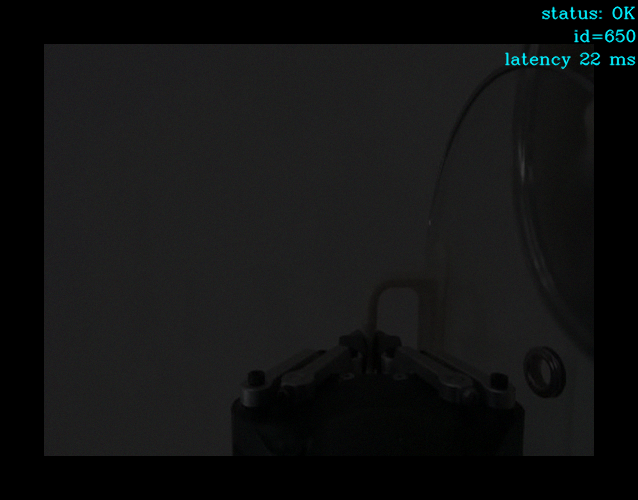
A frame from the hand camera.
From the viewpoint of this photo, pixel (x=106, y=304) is 0.590 m away.
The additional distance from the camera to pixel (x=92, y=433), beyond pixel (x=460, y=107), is 0.093 m.
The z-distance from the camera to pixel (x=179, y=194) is 0.564 m.
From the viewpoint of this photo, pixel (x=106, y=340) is 0.598 m away.
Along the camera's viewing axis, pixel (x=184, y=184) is 0.562 m out.
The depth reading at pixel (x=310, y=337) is 0.577 m.
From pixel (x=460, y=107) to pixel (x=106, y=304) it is 0.612 m.
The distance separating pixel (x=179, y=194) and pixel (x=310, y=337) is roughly 0.293 m.
